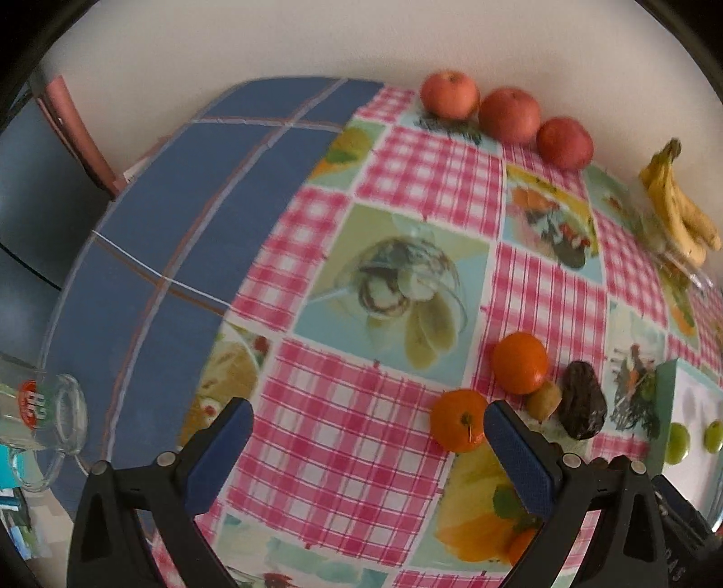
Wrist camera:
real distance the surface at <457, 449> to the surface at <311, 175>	24 cm.
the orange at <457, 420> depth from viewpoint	13 cm.
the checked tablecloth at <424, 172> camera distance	22 cm.
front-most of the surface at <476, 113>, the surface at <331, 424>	The surface at <331, 424>.
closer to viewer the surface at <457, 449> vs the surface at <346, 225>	The surface at <457, 449>.
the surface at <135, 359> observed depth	17 cm.
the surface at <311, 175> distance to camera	23 cm.
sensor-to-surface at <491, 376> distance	17 cm.
